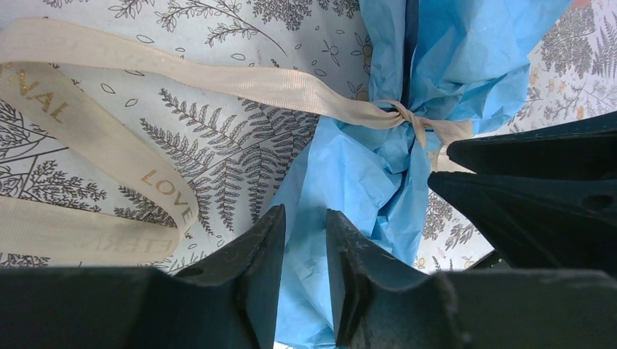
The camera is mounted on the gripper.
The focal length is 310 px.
Would a leftward sideways sweep of the gripper, in the camera's view, be the direction that could clip the cream ribbon at 48,230?
(A) no
(B) yes
Answer: (B) yes
If the cream ribbon at 48,230 were pushed to the right in the image, would it end up nearer the photo's centre?
(A) no
(B) yes
Answer: (B) yes
